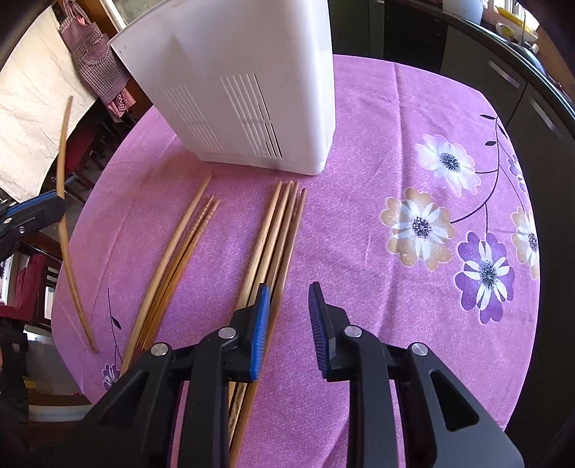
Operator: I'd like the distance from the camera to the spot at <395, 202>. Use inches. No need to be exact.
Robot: approx. 6 in
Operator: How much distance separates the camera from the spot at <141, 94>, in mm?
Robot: approx. 869 mm
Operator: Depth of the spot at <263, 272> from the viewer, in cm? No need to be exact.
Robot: approx. 15 cm
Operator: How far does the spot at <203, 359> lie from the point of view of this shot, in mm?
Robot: approx. 64 mm
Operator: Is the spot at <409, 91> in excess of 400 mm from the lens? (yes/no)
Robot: no
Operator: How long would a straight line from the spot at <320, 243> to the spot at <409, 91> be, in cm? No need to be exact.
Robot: approx. 24 cm
